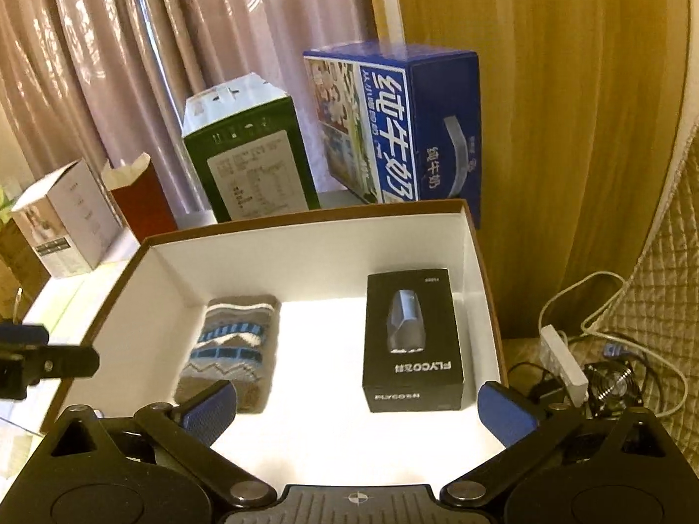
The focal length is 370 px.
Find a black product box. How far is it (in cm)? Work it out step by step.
Location: (412, 344)
Edge pixels: (364, 342), (458, 338)
Apparent size = √((458 - 364)² + (342 - 338)²) = 94 px
True size ≈ 7.8 cm
Distance = focal length × true size / apparent size = 370 × 7.8 / 94 = 30.7 cm
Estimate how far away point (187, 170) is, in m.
1.369
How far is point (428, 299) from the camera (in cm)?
32.9
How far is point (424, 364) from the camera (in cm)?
28.4
